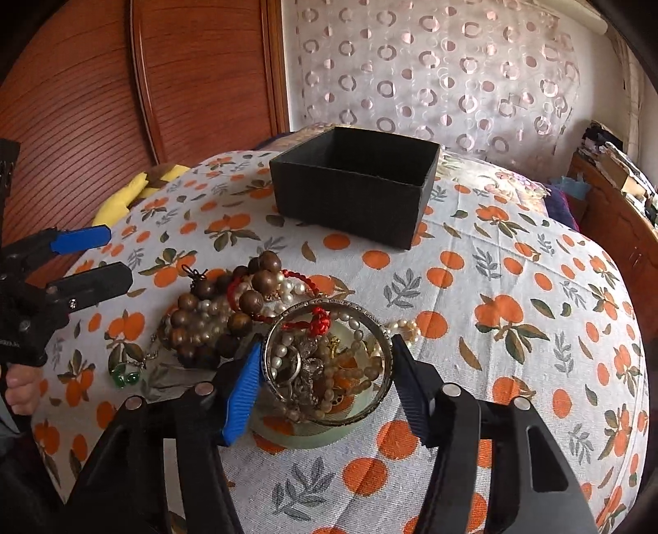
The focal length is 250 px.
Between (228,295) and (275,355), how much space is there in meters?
0.050

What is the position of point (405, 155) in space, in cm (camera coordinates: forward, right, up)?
(24.4, 8.5, 13.3)

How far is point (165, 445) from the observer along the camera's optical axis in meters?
0.097

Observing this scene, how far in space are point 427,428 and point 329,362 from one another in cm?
6.5

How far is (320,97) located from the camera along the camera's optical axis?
178.7 centimetres

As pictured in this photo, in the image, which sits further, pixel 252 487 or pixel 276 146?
pixel 276 146

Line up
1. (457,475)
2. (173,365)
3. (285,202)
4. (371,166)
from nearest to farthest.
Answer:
1. (457,475)
2. (173,365)
3. (285,202)
4. (371,166)

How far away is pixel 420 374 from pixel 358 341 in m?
0.041

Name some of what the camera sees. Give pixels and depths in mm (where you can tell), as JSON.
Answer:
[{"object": "silver bangle", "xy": [329, 362]}, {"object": "green pendant", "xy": [120, 378], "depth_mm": 118}, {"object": "pale green bowl", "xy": [304, 435], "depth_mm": 103}, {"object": "open black box", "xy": [353, 185], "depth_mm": 171}]

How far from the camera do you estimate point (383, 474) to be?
0.091 metres

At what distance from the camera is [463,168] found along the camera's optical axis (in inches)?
37.56

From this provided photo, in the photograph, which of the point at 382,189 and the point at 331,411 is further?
the point at 382,189

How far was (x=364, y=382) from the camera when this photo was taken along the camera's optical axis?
0.364 ft

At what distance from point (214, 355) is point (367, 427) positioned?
0.090m

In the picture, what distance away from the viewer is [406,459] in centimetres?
9.5

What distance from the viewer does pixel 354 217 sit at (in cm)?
19.1

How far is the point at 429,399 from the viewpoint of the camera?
7.0cm

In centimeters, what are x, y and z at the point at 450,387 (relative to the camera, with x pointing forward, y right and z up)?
(7.3, 4.2, -3.7)
